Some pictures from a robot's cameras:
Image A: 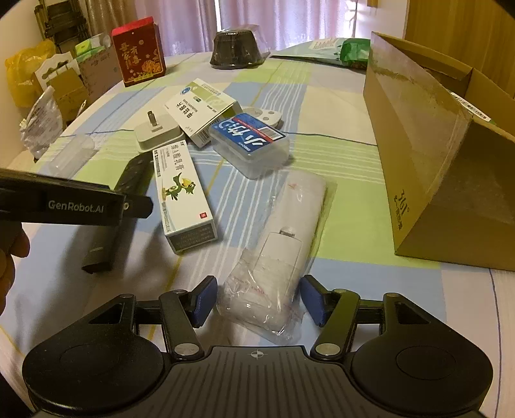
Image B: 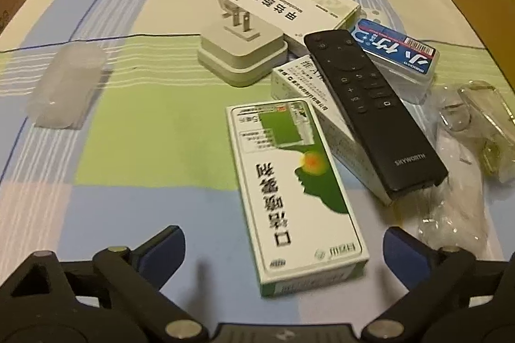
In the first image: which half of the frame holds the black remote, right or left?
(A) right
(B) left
B
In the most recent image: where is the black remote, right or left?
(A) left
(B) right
B
